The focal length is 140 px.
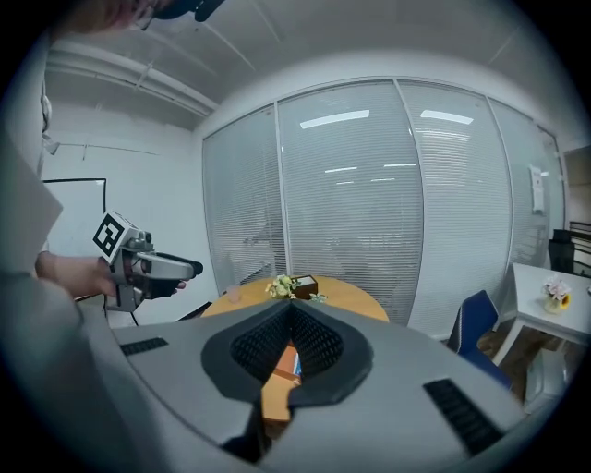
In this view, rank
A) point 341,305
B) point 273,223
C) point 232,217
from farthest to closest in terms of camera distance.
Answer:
1. point 232,217
2. point 273,223
3. point 341,305

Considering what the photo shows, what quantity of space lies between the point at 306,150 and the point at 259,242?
0.912 meters

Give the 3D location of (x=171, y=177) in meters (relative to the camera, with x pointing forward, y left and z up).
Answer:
(1.285, 1.483, 0.668)

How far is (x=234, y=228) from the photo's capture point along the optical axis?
54.84 inches

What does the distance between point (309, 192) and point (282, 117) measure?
2.496ft

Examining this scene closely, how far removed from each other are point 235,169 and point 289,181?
2.084ft

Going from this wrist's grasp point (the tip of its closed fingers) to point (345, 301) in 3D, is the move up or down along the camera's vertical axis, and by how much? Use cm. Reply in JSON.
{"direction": "down", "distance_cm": 34.4}

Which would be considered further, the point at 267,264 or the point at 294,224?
the point at 267,264

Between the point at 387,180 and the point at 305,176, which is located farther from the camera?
the point at 305,176

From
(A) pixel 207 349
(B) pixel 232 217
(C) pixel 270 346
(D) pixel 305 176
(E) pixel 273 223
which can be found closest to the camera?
(A) pixel 207 349

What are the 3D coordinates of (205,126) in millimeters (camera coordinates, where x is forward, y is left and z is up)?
(1366, 1166, 1399)

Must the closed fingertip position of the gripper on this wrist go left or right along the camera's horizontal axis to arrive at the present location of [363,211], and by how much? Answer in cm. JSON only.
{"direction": "right", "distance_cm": 50.9}

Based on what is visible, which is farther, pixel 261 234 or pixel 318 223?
pixel 261 234

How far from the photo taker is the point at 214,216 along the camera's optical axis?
4.841ft

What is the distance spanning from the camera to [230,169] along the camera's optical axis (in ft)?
4.323

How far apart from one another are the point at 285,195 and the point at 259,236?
0.458 metres

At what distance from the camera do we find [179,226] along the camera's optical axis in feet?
4.581

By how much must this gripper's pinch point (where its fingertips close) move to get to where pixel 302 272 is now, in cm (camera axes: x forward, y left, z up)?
(109.5, -7.1, -29.4)

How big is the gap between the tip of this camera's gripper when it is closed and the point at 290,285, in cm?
66.4

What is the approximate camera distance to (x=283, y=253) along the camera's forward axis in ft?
4.042

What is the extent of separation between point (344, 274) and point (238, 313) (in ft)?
3.698

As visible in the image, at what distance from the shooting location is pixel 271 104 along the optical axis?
105.3 cm

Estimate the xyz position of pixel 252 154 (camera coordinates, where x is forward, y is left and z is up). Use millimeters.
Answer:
(1206, 407, 755)

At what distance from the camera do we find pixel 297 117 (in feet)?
3.303

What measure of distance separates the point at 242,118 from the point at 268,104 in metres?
0.329

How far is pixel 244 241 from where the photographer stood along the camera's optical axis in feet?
4.484

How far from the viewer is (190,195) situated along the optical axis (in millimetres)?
1498
